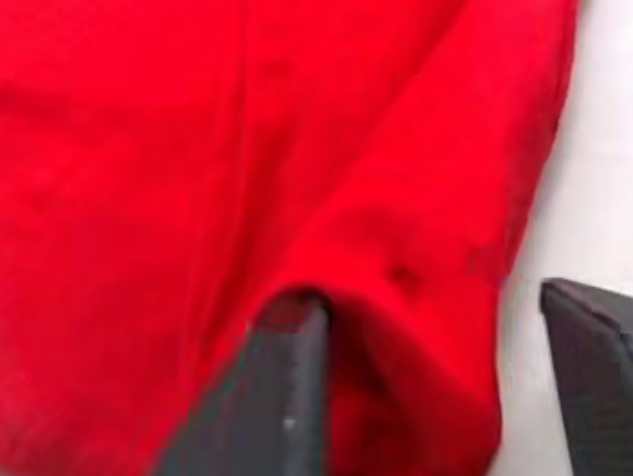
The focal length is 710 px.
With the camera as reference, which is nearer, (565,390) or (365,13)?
(565,390)

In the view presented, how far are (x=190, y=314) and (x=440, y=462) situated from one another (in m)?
0.045

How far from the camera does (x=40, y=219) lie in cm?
12.6

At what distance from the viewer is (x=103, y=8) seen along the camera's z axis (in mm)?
156

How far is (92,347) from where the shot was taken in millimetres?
109

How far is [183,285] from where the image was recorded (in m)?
0.116

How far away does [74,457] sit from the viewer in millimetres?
96

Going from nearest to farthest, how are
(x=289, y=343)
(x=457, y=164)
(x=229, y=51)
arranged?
(x=289, y=343) → (x=457, y=164) → (x=229, y=51)

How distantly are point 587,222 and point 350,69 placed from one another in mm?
56

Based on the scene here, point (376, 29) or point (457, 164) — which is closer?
point (457, 164)

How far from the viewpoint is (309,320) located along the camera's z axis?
8.1 cm

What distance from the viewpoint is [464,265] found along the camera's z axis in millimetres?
99

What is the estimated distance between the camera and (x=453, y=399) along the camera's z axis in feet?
0.293

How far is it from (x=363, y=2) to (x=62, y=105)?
6.7 centimetres

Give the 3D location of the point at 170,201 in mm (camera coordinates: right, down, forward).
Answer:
(-26, -7, 129)

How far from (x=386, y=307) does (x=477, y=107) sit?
0.047m

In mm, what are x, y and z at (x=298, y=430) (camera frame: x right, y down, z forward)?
(-2, 17, 64)

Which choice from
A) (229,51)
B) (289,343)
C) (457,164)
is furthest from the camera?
(229,51)

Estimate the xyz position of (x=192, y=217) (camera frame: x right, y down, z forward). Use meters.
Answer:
(-0.022, -0.004, 0.127)

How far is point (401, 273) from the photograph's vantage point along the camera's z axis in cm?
9.4

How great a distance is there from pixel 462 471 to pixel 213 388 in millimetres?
40

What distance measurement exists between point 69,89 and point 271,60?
41 mm
